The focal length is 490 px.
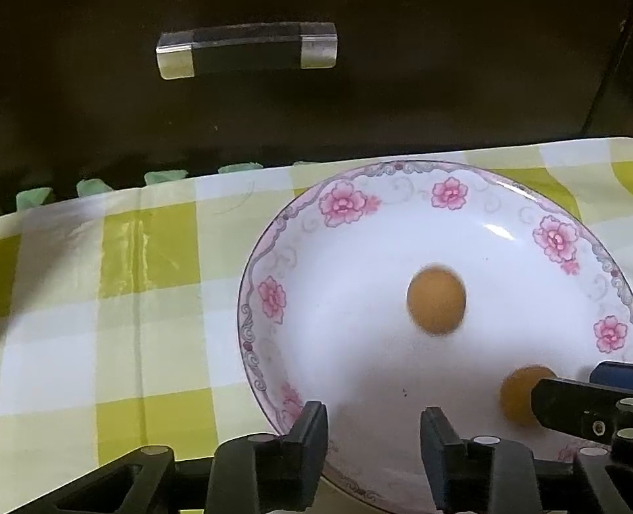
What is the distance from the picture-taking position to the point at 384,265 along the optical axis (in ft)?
0.794

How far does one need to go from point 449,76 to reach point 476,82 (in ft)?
0.058

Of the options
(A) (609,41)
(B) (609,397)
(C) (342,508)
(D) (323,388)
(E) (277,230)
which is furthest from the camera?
(A) (609,41)

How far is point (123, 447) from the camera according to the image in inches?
7.40

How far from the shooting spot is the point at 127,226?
26.4cm

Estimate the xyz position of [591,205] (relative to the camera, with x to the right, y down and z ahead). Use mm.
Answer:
(172, -36, 275)

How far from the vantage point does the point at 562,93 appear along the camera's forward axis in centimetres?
28.0

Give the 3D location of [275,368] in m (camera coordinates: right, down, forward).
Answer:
(-0.016, 0.043, 0.190)

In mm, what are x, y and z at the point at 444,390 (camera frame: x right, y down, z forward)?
(55, 58, 202)

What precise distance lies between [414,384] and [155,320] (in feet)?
0.412

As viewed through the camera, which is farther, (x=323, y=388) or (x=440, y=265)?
(x=440, y=265)

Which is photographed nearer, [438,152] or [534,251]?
[534,251]

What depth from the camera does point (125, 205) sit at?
10.76 inches

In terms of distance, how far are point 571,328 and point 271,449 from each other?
17.2 cm

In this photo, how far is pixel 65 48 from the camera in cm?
22.3

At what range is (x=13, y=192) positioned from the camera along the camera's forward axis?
0.281 meters

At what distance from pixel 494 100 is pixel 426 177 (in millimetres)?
81

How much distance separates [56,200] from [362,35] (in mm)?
210

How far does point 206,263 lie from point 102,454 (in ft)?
0.356

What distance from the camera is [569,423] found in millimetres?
143

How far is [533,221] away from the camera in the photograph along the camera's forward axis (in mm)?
242

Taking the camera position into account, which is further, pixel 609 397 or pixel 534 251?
pixel 534 251

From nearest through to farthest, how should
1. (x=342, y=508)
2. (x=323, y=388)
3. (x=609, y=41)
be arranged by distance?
(x=342, y=508), (x=323, y=388), (x=609, y=41)
